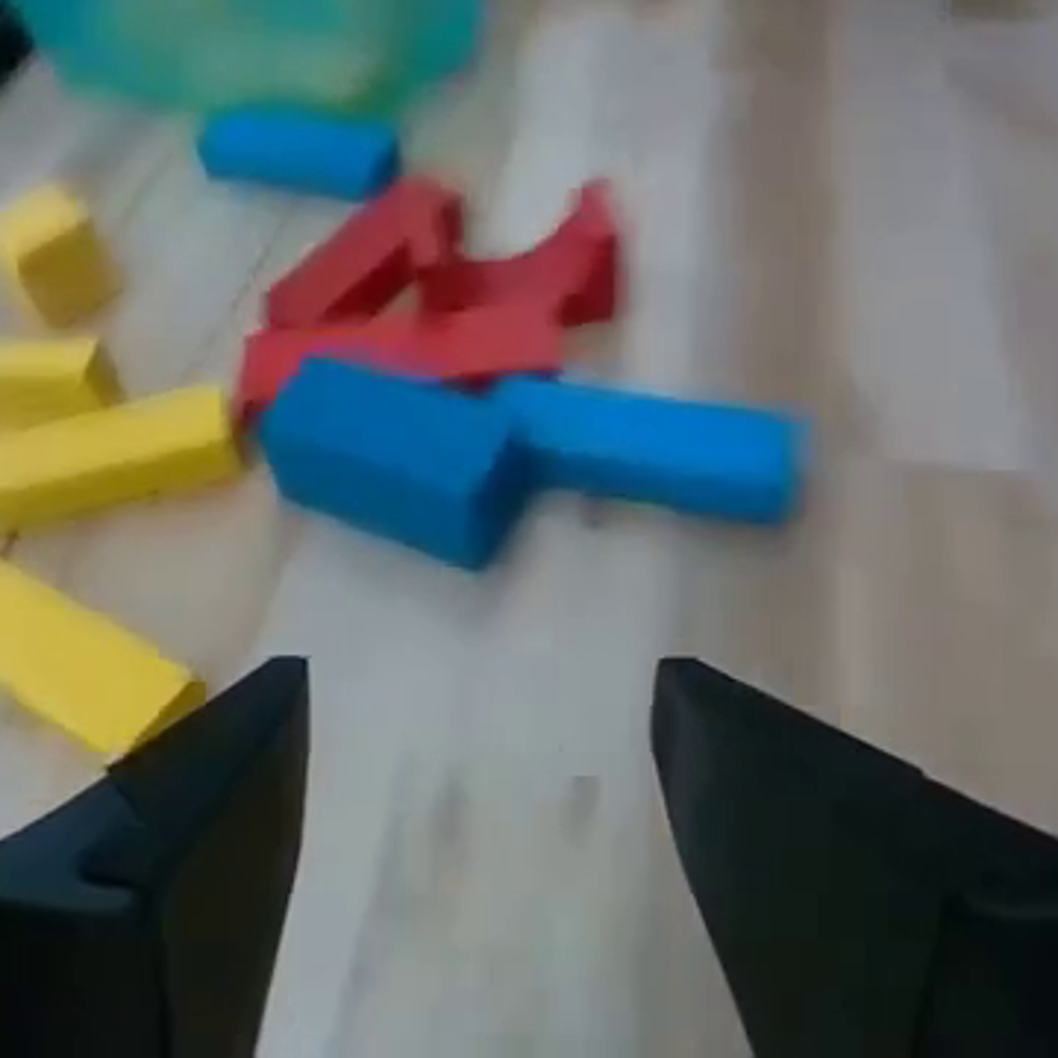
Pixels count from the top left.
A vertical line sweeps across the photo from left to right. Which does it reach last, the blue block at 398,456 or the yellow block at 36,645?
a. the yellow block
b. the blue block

b.

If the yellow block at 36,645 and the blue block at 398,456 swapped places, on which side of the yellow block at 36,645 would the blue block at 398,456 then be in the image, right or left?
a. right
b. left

b.

